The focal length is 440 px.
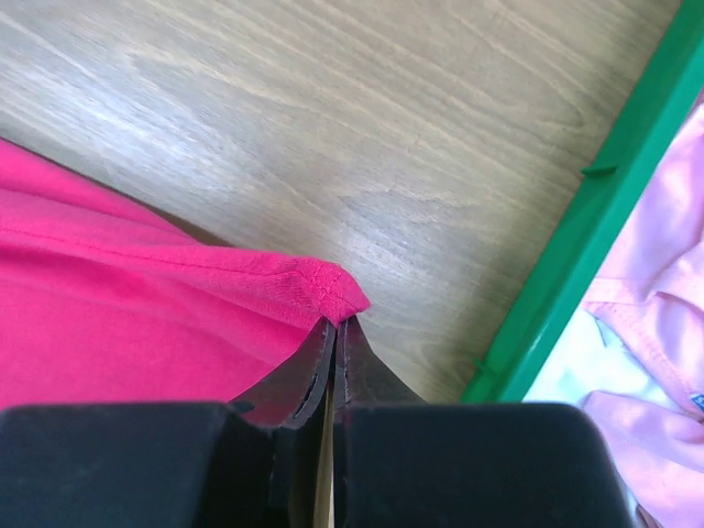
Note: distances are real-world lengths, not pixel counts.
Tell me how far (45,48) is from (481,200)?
24.6 centimetres

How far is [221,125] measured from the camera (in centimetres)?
23.3

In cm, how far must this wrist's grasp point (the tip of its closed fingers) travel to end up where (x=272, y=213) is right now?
11.1

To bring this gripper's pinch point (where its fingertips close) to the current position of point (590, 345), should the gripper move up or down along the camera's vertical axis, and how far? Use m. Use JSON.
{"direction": "down", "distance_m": 0.025}

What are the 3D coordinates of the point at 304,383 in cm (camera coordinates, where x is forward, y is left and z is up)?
(8.7, 1.0, -2.3)

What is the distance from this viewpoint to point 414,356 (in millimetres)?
255

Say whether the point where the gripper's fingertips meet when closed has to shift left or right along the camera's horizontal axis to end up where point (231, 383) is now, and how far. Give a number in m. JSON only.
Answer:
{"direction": "left", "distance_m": 0.063}

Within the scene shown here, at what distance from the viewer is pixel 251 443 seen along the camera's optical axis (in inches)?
1.64

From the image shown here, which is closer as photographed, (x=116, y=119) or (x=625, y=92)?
(x=116, y=119)

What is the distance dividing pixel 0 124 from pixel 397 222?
0.215m

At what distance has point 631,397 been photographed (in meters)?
0.239

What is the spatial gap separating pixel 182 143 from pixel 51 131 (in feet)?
0.221

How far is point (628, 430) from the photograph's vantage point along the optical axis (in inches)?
9.21

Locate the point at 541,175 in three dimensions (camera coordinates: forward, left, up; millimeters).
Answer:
(252, -109, 53)

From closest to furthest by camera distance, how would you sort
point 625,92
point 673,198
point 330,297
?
point 330,297 → point 673,198 → point 625,92

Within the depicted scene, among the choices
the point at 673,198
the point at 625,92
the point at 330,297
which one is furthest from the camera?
the point at 625,92

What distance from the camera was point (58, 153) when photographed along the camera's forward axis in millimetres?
227

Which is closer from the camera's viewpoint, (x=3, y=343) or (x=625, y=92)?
(x=3, y=343)

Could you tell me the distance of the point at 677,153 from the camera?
22.2 cm

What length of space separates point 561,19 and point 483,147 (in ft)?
0.282

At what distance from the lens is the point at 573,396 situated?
24.4cm

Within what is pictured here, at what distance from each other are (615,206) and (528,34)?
0.118 metres

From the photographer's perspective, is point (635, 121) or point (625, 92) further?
point (625, 92)

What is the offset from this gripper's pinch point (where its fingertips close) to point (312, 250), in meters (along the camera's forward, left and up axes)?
(0.095, 0.018, 0.029)

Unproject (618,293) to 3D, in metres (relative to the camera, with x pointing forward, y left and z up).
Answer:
(0.234, -0.144, -0.014)

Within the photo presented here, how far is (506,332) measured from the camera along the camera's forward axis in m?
0.243

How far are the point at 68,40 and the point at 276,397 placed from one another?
242 millimetres
